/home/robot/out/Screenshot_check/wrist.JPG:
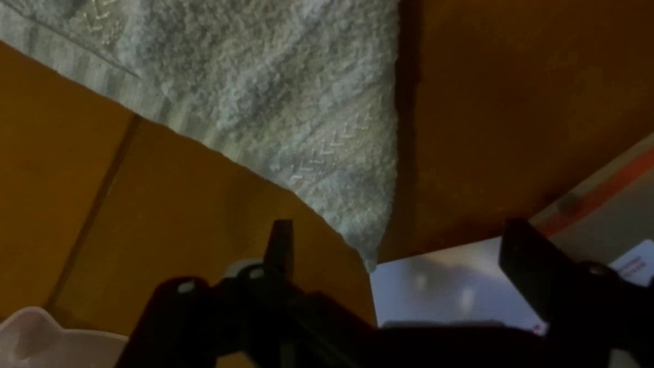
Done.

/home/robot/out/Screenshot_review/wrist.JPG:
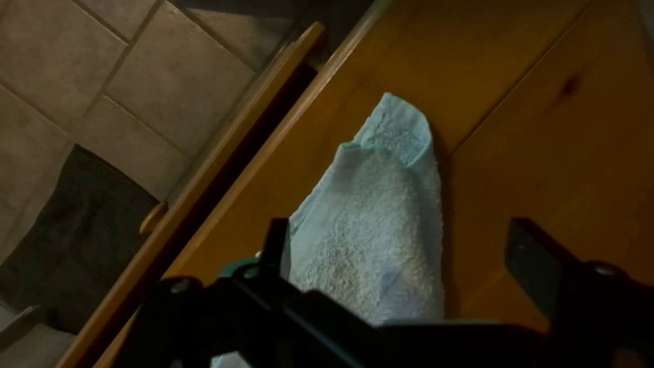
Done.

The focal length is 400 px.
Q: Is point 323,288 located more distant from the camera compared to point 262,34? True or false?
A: false
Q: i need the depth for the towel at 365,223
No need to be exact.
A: 25 cm
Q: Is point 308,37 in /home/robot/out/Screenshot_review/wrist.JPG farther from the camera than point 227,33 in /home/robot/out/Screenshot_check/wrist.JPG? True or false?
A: true
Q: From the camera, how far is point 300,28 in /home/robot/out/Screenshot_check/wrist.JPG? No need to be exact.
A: 14 cm
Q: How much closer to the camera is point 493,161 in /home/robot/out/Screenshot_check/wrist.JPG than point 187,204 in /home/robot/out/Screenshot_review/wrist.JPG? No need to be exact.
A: 20 cm
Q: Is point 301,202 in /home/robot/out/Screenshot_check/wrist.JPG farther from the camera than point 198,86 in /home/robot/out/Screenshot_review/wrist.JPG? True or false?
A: false
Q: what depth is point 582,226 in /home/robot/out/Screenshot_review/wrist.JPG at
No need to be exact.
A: 25 cm
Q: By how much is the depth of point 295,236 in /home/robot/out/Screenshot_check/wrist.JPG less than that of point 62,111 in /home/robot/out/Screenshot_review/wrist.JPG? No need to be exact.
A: 100 cm
